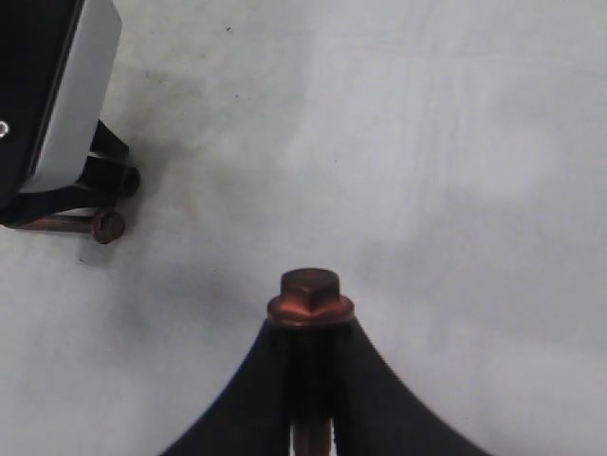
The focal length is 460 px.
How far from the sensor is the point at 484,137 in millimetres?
244

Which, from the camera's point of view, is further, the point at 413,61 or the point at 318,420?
the point at 413,61

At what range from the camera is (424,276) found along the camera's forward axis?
0.239 meters

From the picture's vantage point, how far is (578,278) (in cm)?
22.7

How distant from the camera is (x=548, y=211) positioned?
234 mm

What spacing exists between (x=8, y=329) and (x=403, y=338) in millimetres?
225

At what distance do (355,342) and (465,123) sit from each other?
0.588ft

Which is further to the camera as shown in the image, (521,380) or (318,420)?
(521,380)

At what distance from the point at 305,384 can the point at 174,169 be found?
193 millimetres

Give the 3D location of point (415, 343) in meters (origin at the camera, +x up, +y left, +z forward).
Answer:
(-0.068, -0.054, 0.235)

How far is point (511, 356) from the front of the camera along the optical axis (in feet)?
0.745

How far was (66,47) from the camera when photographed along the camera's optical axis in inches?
5.73

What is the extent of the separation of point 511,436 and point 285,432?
0.180 m

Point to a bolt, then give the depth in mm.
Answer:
[309, 295], 100 mm

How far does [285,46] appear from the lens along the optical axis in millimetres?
268

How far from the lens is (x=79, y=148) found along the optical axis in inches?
6.32

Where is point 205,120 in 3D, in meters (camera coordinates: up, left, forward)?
(0.051, 0.060, 0.270)

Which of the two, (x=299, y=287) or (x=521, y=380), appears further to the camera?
(x=521, y=380)
